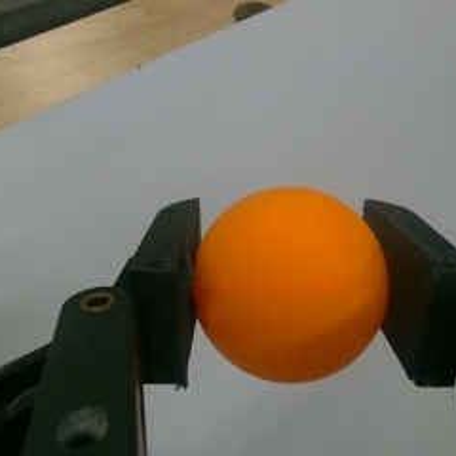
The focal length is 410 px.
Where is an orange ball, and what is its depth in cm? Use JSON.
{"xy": [291, 270], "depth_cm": 7.9}
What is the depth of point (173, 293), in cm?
7.6
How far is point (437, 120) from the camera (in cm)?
34.6
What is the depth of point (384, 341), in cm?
25.1
